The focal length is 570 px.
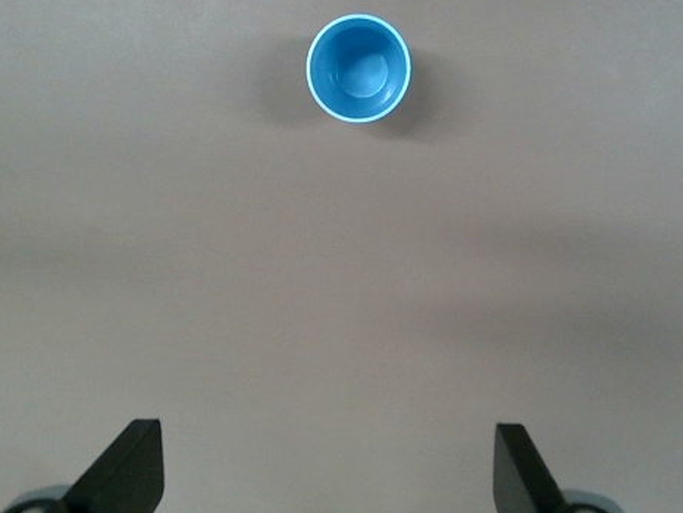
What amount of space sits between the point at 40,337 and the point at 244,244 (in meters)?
0.25

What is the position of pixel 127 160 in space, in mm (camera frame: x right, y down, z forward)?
(-208, -93, 559)

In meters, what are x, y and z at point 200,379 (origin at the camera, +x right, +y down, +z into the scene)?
(-0.150, 0.132, 0.623)

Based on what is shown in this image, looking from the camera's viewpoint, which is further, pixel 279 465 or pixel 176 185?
pixel 279 465

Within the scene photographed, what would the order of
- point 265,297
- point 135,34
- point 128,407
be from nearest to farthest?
point 135,34
point 265,297
point 128,407

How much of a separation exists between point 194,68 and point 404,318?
0.32m

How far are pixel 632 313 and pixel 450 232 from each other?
8.16 inches

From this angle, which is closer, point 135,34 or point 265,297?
point 135,34

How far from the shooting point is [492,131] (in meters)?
0.53

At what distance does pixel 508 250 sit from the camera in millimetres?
558

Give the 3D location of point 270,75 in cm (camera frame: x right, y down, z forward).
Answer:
(-6.5, -16.9, 52.6)

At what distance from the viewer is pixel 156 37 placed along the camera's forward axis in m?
0.52

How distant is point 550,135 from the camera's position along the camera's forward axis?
0.52 m

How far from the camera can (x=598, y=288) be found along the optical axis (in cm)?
56.3

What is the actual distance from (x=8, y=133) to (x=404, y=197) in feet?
1.28

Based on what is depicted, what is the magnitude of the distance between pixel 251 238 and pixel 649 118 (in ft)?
1.31

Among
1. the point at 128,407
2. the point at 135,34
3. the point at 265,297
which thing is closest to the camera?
the point at 135,34

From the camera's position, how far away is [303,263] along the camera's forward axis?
1.894 feet

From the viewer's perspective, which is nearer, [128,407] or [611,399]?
[611,399]

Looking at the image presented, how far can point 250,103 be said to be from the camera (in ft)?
1.75

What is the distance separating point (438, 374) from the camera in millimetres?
602

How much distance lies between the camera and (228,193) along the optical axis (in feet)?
1.84

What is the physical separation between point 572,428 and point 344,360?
0.26 metres
